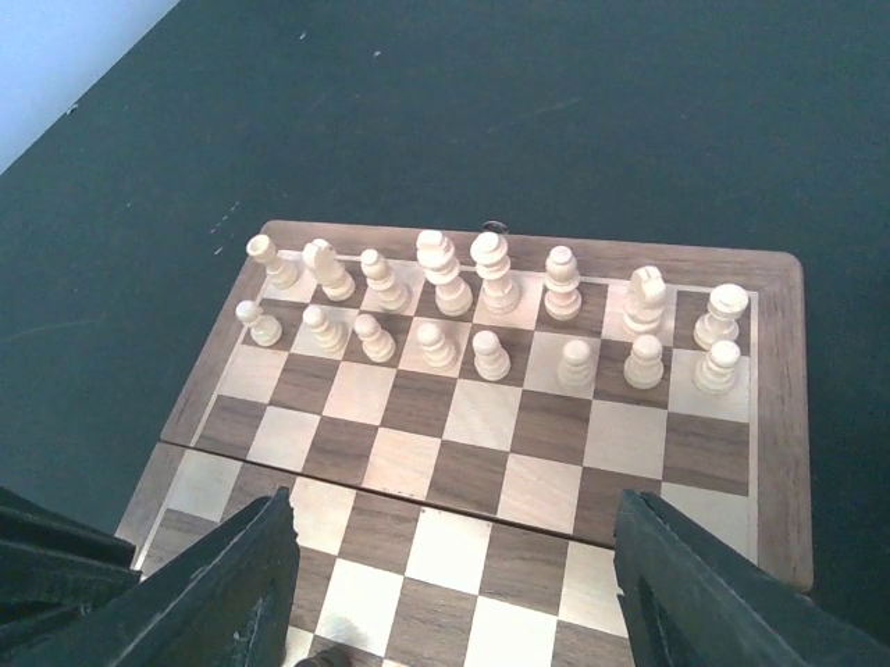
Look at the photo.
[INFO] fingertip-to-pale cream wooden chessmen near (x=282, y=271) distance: 23.0 cm
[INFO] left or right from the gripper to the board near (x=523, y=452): right
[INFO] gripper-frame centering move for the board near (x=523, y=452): right by 3.1 cm, then down by 7.4 cm
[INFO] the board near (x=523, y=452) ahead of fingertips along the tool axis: 11.5 cm
